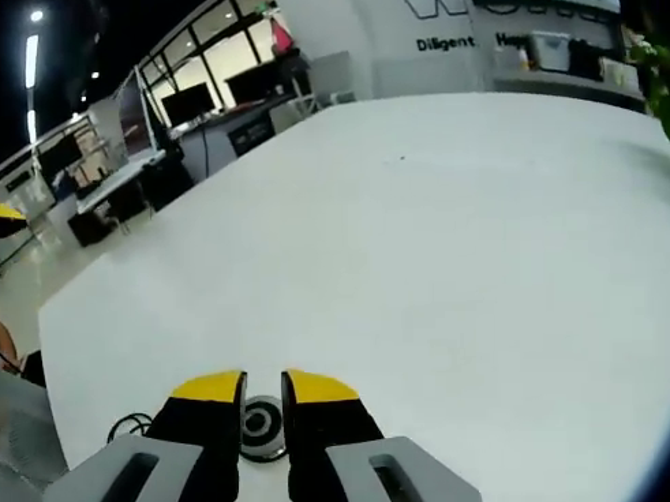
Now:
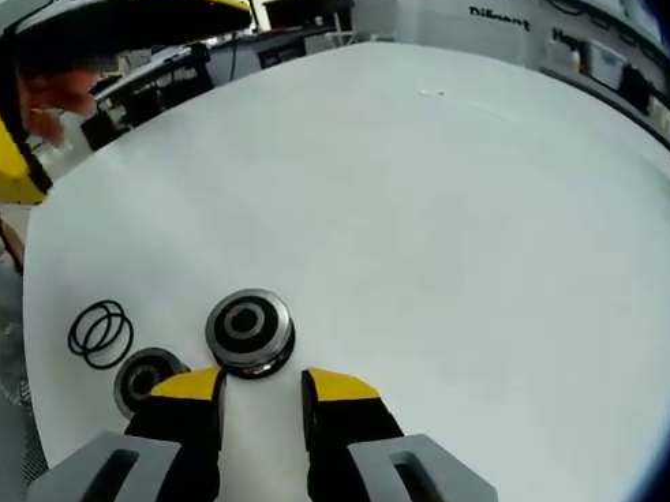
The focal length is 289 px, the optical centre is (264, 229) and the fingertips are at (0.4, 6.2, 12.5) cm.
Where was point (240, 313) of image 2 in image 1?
[252, 416]
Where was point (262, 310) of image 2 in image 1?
[269, 413]
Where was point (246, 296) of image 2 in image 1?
[256, 402]
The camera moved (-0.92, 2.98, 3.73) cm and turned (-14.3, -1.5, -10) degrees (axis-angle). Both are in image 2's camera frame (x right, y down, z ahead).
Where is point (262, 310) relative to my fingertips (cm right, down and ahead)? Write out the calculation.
In image 1: (269, 413)
Lens distortion: too large to triangulate
Depth ≈ 13.1 cm
Right of the camera = (x − centre x) × depth / focal length = (262 − 264) × 13.1 / 289 = -0.1 cm
Down from the camera = (y − centre y) × depth / focal length = (310 − 229) × 13.1 / 289 = 3.7 cm
From the fingertips = (right, down, depth) − fingertips = (-0.1, 3.7, 13.1) − (0.4, 6.2, 12.5) = (-0.5, -2.5, 0.6) cm
Would closing now pinch that exact spot? no
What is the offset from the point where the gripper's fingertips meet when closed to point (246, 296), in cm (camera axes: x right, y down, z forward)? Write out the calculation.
In image 1: (256, 402)
Lens distortion: too large to triangulate
Depth ≈ 13.9 cm
Right of the camera = (x − centre x) × depth / focal length = (246 − 264) × 13.9 / 289 = -0.9 cm
Down from the camera = (y − centre y) × depth / focal length = (296 − 229) × 13.9 / 289 = 3.2 cm
From the fingertips = (right, down, depth) − fingertips = (-0.9, 3.2, 13.9) − (0.4, 6.2, 12.5) = (-1.3, -3.0, 1.4) cm
Would closing now pinch that exact spot? no
